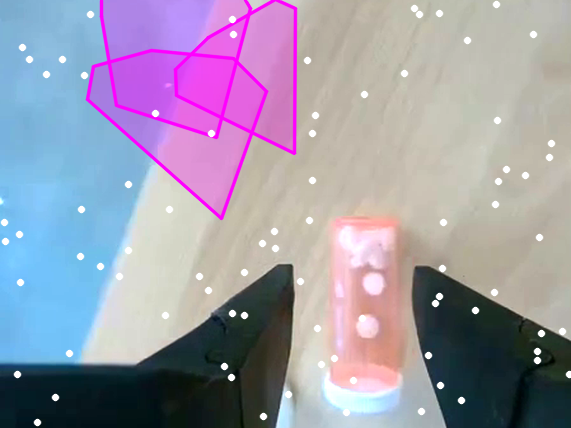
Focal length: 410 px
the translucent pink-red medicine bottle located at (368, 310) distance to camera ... 5.8 in.
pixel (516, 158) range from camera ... 5.3 in.
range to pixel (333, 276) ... 6.1 in.
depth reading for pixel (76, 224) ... 50.1 in.
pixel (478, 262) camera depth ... 5.5 in.
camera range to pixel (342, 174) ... 5.9 in.
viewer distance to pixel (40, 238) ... 51.6 in.
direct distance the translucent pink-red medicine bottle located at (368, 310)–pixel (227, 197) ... 2.7 in.
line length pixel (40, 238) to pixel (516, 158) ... 56.5 in.
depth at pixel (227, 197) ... 6.4 in.
